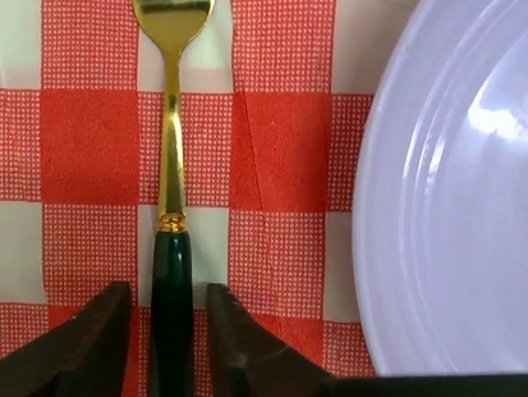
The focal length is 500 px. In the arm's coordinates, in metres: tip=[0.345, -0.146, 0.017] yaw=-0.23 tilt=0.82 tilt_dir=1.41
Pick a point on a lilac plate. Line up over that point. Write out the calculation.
Lilac plate: pixel (477, 199)
Where the gripper would land: (175, 293)
Gap right in the image ≈ 0.083 m
Gap up in the image ≈ 0.028 m
Image right, in the arm's axes = (cos(yaw), sin(yaw)) = (cos(-0.23), sin(-0.23)) = (0.974, -0.228)
Image up, in the arm's axes = (-sin(yaw), cos(yaw)) = (0.228, 0.974)
Move = gap right × image right + gap up × image up = 0.083 × (0.974, -0.228) + 0.028 × (0.228, 0.974) = (0.087, 0.008) m
Target = tip + move = (0.345, -0.146) + (0.087, 0.008) = (0.432, -0.138) m
Distance to move = √(0.087² + 0.008²) = 0.087 m
Lined up already (within 0.02 m)? 0.087 ≥ 0.02, so no
